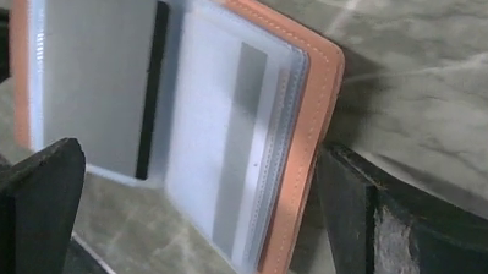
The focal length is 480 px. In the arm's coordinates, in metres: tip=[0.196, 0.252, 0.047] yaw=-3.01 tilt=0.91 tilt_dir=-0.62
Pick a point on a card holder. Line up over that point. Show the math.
Card holder: at (248, 81)
Spot straight below the gripper: (252, 124)
Offset right in the image ~ -0.003 m
Offset up in the image ~ 0.015 m
Image right, in the arm's axes = (cos(yaw), sin(yaw)) = (cos(-3.01), sin(-3.01)) = (-0.991, -0.131)
Image up, in the arm's axes = (-sin(yaw), cos(yaw)) = (0.131, -0.991)
Move = offset right * image right + offset up * image up = -0.003 * (-0.991, -0.131) + 0.015 * (0.131, -0.991) = (0.005, -0.014) m
Goal = tip + move = (0.196, 0.252) + (0.005, -0.014) = (0.201, 0.238) m
Length of the move = sqrt(0.005**2 + (-0.014)**2) = 0.015 m
Lined up already (within 0.02 m)? 0.015 < 0.02, so yes
